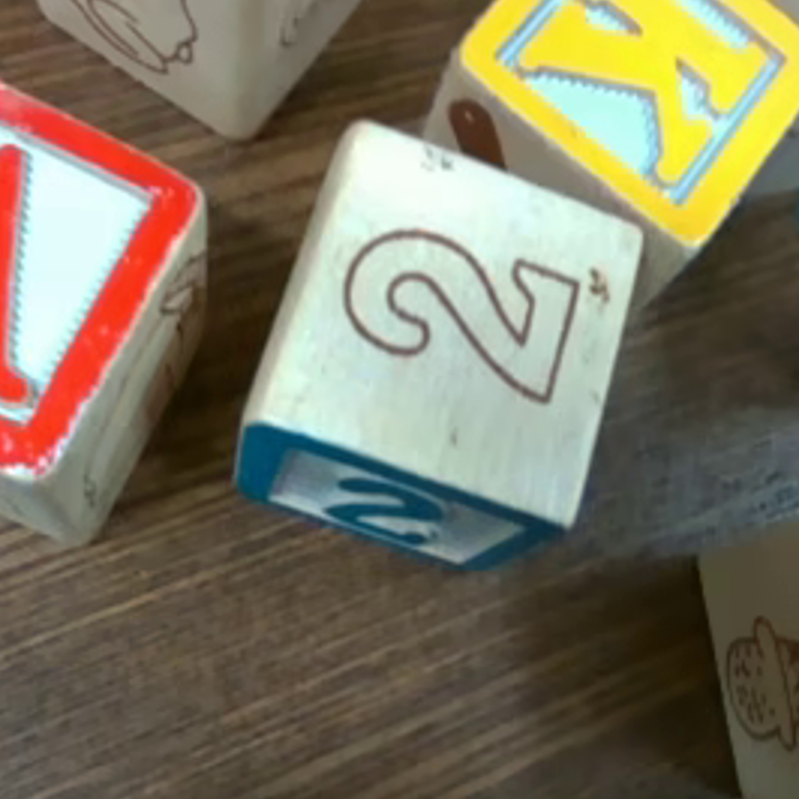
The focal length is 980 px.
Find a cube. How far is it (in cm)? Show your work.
Pixel: (434, 373)
Opposite edges: (282, 301), (601, 410)
Apparent span = sqrt((601 - 282)^2 + (410 - 301)^2) = 337 px
True span ≈ 3.0 cm
Depth = focal length * true span / apparent span = 980 * 3.0 / 337 = 8.7 cm
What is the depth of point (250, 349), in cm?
11.4
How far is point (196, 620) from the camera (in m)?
0.107
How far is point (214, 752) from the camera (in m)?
0.105
